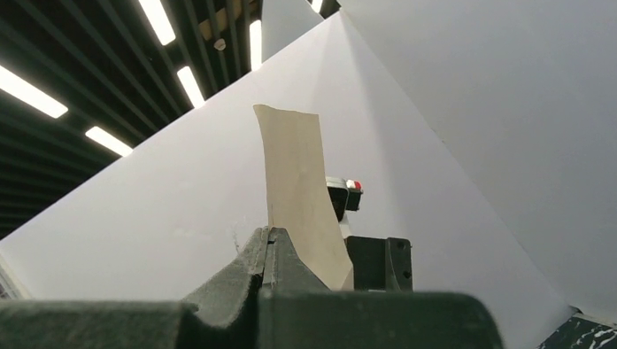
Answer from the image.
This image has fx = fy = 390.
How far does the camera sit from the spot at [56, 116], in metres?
It's about 2.506 metres away.
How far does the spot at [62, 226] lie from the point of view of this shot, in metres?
About 0.874 metres from the camera.
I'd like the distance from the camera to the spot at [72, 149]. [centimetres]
Roughly 299.5 centimetres.
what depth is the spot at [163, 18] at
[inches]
It's 101.6 inches away.
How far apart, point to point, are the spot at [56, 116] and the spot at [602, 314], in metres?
It's about 2.956 metres.
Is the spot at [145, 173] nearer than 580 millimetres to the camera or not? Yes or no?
no
